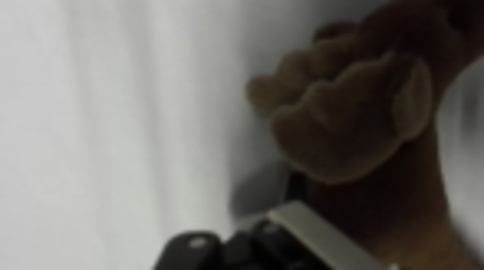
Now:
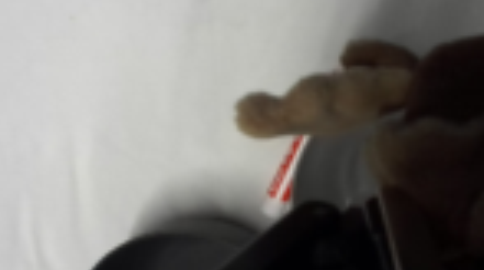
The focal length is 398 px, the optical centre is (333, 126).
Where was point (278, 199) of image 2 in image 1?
out of view
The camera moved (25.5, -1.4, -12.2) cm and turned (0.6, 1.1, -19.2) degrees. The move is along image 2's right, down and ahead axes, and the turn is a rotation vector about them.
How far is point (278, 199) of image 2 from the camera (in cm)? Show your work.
Match in image 1: out of view, so can't triangulate
Depth by eye ≈ 31.9 cm
